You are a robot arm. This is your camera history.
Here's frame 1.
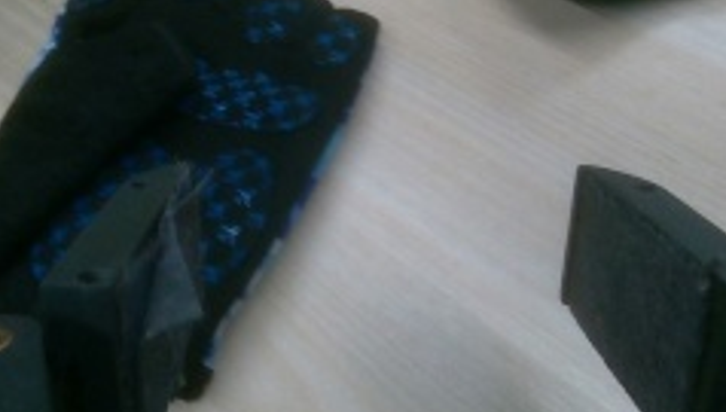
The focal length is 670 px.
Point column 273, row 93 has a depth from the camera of 158 mm.
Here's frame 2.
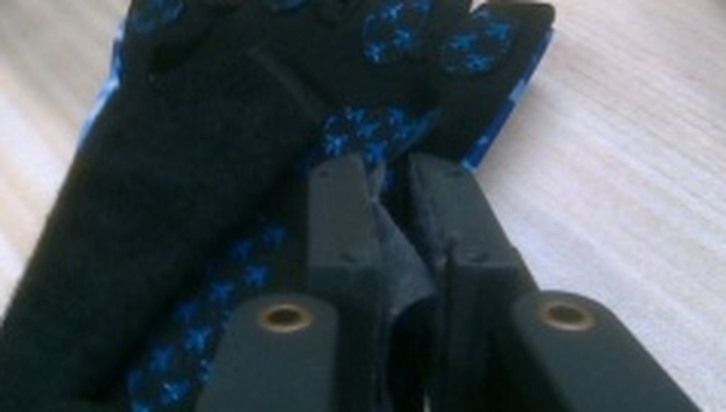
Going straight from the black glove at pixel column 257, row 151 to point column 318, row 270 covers 29 mm.
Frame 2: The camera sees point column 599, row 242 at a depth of 117 mm.
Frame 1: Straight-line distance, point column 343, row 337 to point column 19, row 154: 82 mm.
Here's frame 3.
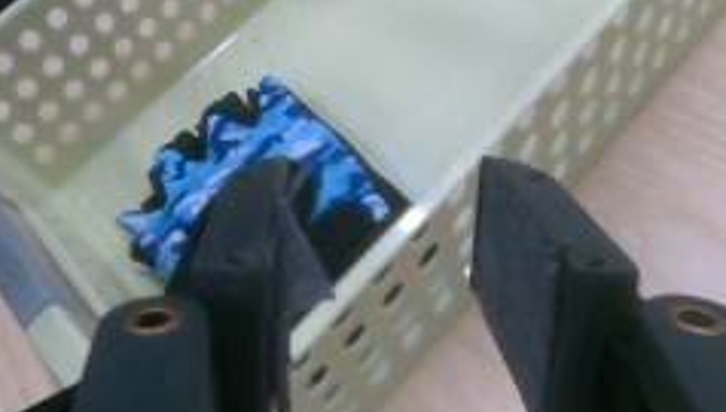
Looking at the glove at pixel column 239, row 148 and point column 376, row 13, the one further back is point column 376, row 13.
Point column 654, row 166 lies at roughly 243 mm from the camera.
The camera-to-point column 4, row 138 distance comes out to 286 mm.
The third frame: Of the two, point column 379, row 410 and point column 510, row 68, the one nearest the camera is point column 379, row 410.
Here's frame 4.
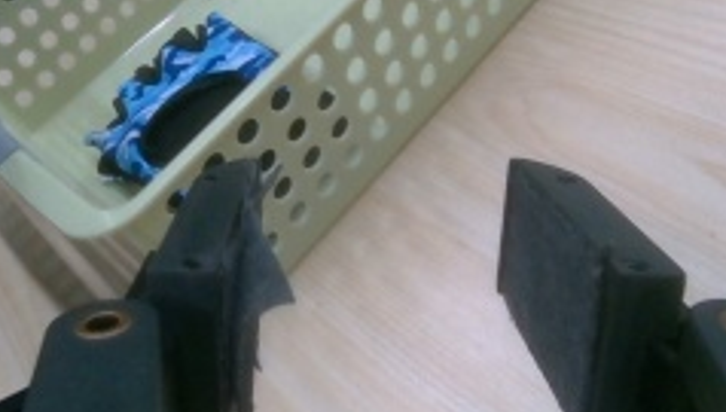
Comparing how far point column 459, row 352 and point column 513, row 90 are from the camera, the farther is point column 513, row 90.
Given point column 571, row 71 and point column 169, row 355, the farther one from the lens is point column 571, row 71.
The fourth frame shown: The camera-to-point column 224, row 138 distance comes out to 193 mm.
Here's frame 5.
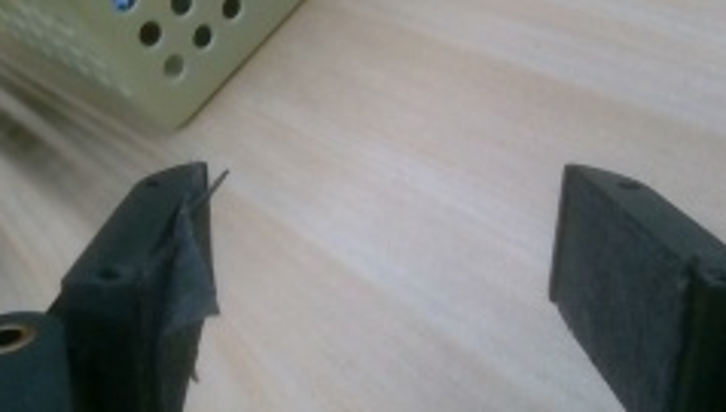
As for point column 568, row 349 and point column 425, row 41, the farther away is point column 425, row 41.
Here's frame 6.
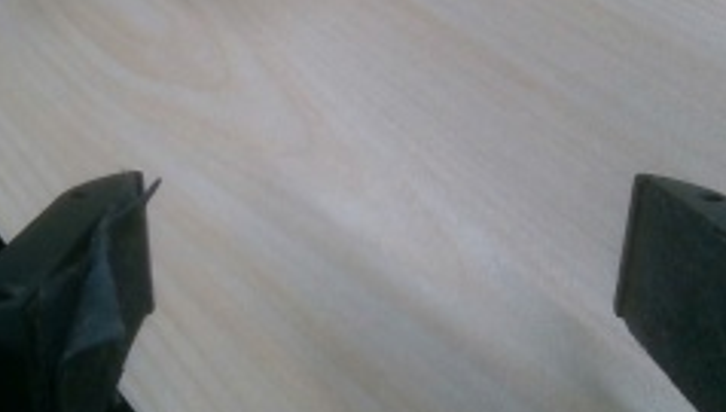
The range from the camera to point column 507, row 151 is 146 mm.
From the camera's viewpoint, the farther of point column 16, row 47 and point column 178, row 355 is point column 16, row 47.
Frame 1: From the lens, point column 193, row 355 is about 132 mm away.
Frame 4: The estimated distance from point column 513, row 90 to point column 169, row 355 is 225 mm.
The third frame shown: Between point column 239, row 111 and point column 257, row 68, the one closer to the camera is point column 239, row 111.
